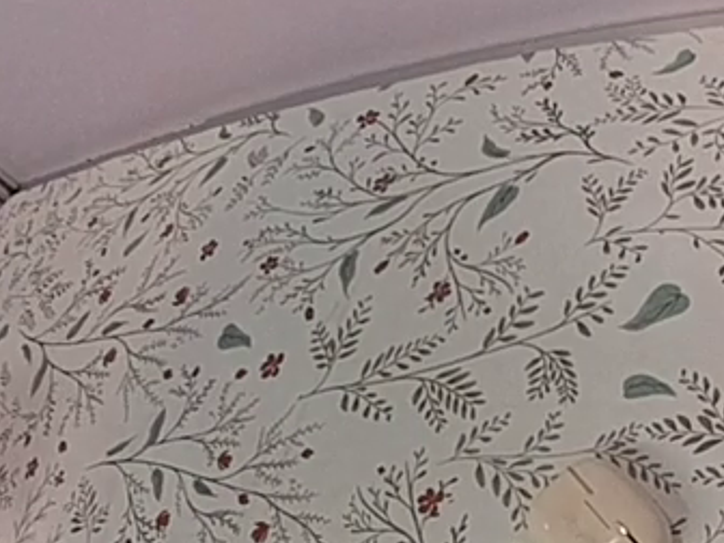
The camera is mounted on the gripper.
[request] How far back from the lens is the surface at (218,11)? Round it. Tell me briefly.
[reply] Somewhere near 22 inches.
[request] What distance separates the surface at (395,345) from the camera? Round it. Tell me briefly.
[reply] Roughly 15 inches from the viewpoint.
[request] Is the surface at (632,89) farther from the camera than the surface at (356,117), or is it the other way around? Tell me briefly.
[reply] The surface at (356,117) is the farther one.
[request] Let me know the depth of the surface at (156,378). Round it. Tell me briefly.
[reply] I'd estimate 19 inches.
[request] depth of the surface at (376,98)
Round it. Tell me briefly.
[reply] It's roughly 21 inches from the lens.
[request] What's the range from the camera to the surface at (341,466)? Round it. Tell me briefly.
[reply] Its depth is about 14 inches.
